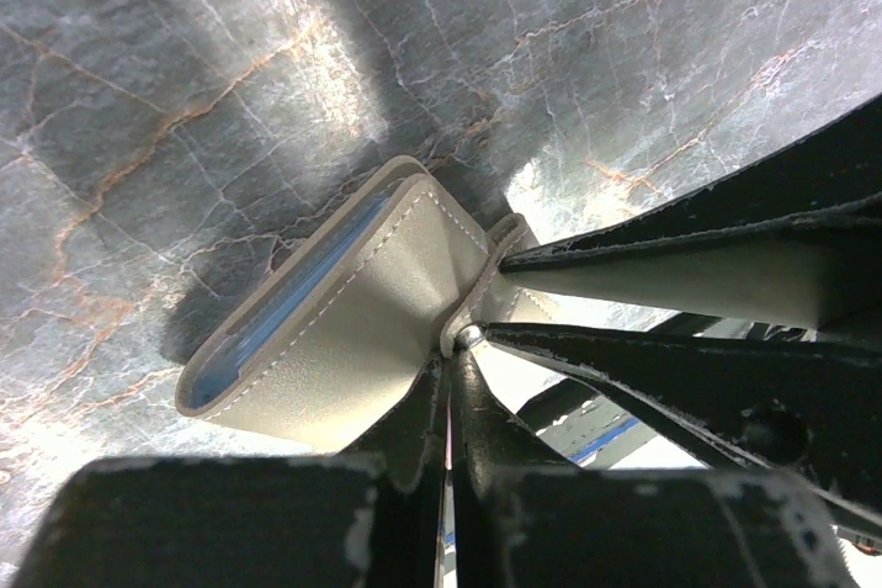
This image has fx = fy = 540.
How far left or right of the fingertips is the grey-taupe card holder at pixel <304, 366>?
1.3 in left

